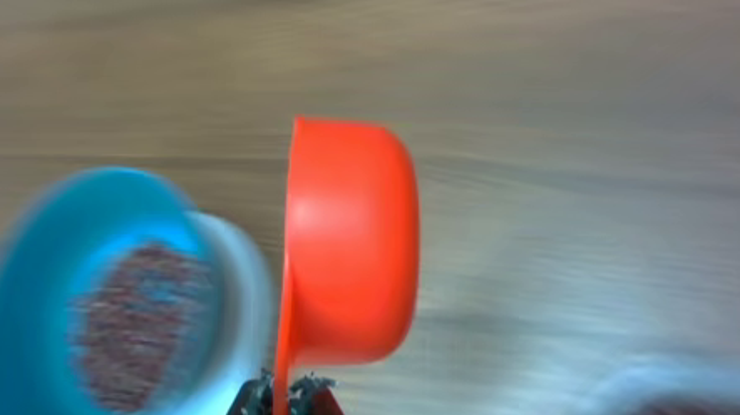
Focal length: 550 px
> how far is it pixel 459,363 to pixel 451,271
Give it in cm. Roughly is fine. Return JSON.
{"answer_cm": 6}
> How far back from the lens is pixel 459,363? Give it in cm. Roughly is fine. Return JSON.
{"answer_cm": 32}
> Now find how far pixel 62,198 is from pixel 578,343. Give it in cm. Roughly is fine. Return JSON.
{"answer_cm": 32}
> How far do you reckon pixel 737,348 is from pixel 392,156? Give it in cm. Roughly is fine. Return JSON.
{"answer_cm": 26}
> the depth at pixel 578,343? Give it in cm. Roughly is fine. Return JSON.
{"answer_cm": 31}
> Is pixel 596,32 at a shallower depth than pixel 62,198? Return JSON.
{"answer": false}
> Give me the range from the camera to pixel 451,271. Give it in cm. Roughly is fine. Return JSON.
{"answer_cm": 34}
